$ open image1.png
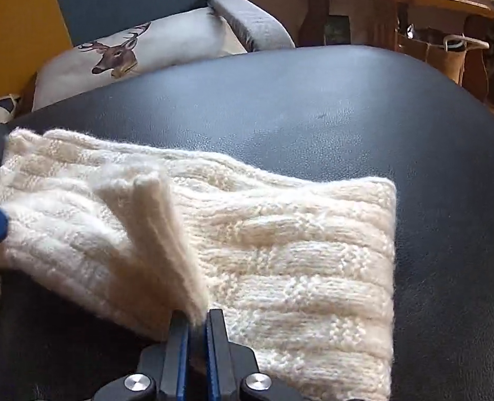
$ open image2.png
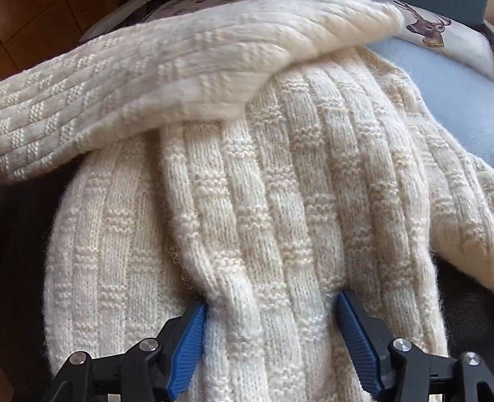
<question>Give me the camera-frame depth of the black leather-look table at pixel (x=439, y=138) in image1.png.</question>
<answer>approx. 229 millimeters</answer>
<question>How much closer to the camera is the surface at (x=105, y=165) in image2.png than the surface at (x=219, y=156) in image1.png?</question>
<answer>76 millimeters</answer>
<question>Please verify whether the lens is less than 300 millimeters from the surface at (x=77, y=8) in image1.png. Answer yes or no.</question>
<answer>no</answer>
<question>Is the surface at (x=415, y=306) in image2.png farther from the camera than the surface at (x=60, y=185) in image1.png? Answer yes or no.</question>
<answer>no</answer>
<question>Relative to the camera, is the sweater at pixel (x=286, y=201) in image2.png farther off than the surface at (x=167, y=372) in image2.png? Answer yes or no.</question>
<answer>yes</answer>
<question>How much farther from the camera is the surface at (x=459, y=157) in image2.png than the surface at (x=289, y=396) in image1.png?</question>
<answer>62 millimeters</answer>
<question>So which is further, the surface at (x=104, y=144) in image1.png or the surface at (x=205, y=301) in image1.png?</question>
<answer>the surface at (x=104, y=144) in image1.png</answer>
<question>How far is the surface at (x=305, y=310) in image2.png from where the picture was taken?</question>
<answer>approx. 108 millimeters</answer>
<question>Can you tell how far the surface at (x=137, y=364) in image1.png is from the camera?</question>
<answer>approx. 127 millimeters</answer>
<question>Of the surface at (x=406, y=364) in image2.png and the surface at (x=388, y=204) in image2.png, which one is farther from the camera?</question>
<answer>the surface at (x=388, y=204) in image2.png</answer>
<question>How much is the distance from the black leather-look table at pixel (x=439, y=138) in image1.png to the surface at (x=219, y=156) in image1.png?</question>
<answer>approx. 181 millimeters</answer>
